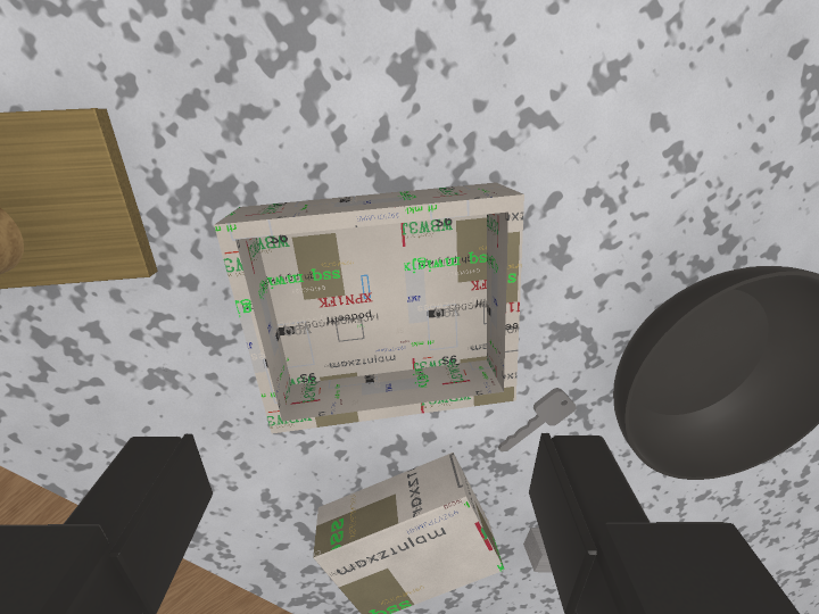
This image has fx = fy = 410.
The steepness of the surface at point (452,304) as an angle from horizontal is 0°.
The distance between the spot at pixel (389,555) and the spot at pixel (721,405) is 22.4 centimetres.
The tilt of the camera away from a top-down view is 25°.
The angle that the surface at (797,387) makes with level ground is 62°.
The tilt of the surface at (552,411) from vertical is 90°.
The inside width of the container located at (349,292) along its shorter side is 8.6 centimetres.
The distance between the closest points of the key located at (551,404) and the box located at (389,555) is 2.6 centimetres.
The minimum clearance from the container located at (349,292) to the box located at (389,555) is 6.1 centimetres.
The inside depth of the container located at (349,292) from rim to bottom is 2.9 centimetres.
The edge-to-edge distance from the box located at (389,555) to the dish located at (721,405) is 9.2 centimetres.
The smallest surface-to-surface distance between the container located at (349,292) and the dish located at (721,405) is 5.9 centimetres.
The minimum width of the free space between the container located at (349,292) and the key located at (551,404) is 4.1 centimetres.
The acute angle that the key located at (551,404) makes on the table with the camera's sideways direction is 43°.
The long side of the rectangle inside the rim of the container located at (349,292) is 10.4 centimetres.
